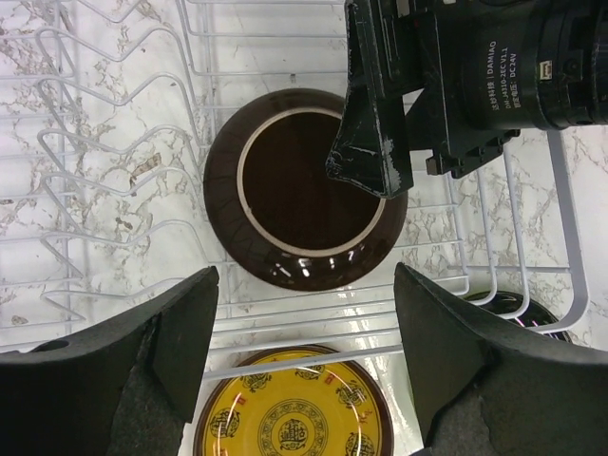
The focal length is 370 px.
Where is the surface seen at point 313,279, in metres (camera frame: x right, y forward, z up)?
(0.003, 0.253, -0.034)

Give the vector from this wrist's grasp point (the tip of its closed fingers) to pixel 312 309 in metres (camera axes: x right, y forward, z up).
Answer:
(0.004, 0.156, -0.047)

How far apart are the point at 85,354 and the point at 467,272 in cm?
31.9

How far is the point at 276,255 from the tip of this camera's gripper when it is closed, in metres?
0.099

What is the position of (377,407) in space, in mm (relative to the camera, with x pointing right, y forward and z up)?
(54, 293, -141)

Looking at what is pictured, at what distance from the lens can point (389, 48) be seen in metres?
0.173

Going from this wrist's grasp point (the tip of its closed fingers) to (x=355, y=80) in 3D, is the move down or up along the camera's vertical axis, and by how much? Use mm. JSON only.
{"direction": "up", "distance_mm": 96}

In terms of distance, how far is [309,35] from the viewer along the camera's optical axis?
1.068 feet

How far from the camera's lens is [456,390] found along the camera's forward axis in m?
0.086

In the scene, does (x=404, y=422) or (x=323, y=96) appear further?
(x=404, y=422)

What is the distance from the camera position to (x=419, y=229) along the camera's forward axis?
1.068 ft

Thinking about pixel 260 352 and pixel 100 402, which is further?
pixel 260 352

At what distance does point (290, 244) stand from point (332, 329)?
99mm

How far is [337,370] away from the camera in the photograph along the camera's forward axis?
0.962 ft

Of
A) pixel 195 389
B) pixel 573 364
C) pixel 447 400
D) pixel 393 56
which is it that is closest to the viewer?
pixel 573 364

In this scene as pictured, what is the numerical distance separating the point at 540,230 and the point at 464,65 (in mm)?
235

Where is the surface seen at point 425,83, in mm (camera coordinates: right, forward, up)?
(56, 180, 71)

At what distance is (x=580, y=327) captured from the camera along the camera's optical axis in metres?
0.341

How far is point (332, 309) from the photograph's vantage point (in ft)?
1.009

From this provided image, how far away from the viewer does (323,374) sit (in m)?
0.295

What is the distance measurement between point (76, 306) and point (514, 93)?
314mm

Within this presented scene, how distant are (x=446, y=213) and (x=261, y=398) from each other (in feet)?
0.721

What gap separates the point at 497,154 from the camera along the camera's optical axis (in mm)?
223

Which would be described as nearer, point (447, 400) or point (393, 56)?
point (447, 400)

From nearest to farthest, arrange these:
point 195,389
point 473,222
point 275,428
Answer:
1. point 195,389
2. point 275,428
3. point 473,222

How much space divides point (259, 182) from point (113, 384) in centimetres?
18.9

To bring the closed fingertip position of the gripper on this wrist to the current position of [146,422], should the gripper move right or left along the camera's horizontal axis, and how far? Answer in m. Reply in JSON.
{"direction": "left", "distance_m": 0.035}
